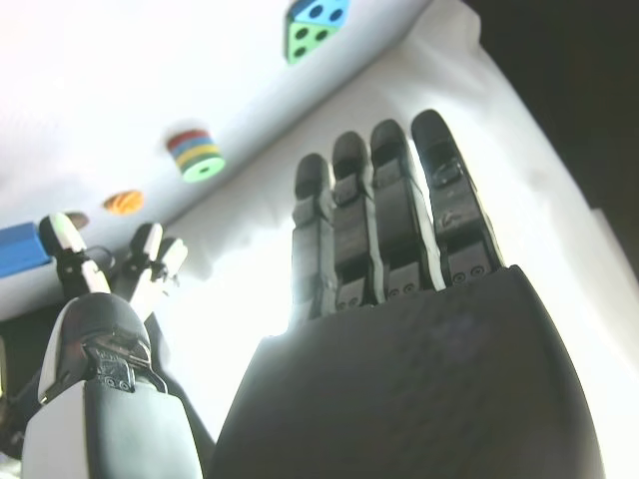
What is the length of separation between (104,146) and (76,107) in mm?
56

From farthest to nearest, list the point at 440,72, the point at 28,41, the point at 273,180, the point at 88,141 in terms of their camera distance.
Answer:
1. the point at 273,180
2. the point at 440,72
3. the point at 88,141
4. the point at 28,41

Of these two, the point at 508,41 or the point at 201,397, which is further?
the point at 201,397

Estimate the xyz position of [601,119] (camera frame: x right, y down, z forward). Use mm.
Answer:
(248, -130, 310)

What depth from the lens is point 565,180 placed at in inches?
12.62

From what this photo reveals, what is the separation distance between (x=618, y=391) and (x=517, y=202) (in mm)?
221

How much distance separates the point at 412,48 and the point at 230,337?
1.521ft

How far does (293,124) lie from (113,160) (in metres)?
0.209

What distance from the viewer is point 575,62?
1.005 ft

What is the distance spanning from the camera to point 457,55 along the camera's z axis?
1.062 feet

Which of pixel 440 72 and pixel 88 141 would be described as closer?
pixel 88 141

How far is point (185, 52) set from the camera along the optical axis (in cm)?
22.0

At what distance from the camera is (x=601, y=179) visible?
1.050 ft

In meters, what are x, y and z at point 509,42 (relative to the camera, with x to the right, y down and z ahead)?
(0.167, -0.212, 0.324)

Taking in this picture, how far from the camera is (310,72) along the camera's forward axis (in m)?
0.328

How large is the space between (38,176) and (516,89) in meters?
0.431

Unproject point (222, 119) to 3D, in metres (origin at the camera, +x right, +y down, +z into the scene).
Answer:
(-0.118, -0.133, 0.323)

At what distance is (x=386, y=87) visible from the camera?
373 millimetres

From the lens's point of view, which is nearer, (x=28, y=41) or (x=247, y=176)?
(x=28, y=41)

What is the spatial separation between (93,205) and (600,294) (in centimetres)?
53.4

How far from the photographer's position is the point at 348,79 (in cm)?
38.7

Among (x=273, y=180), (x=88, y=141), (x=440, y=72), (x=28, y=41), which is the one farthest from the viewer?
(x=273, y=180)

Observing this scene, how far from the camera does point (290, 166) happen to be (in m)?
0.440
